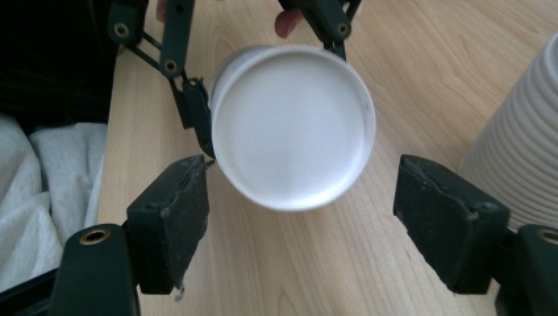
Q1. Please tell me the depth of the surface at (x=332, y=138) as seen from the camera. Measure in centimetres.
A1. 11.7

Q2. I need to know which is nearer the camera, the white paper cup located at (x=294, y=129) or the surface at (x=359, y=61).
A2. white paper cup located at (x=294, y=129)

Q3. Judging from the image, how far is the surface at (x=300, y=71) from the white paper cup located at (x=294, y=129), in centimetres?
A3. 2.2

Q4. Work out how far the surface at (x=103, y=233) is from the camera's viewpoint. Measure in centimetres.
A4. 6.5

